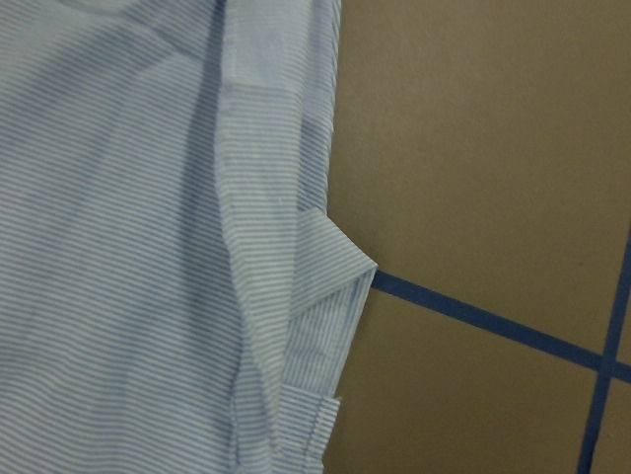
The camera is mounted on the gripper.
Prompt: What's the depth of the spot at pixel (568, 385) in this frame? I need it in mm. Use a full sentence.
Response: The distance between the camera and the spot at pixel (568, 385) comes out to 258 mm.

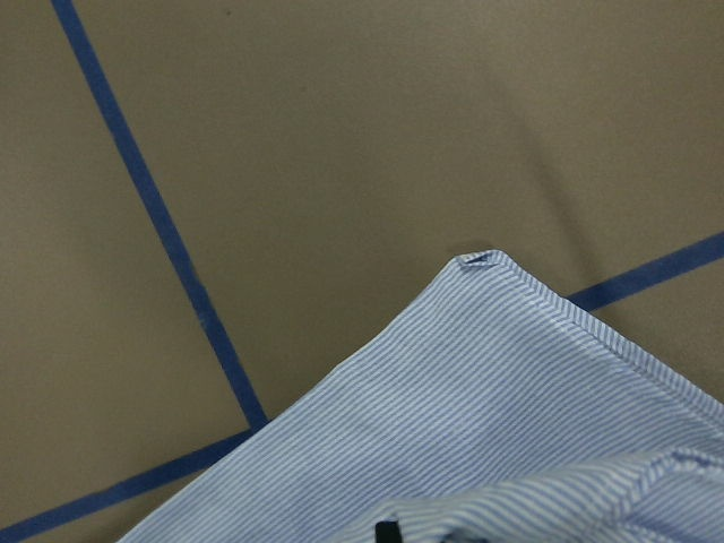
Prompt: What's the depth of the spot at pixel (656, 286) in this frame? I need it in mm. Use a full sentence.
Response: The distance between the camera and the spot at pixel (656, 286) comes out to 215 mm.

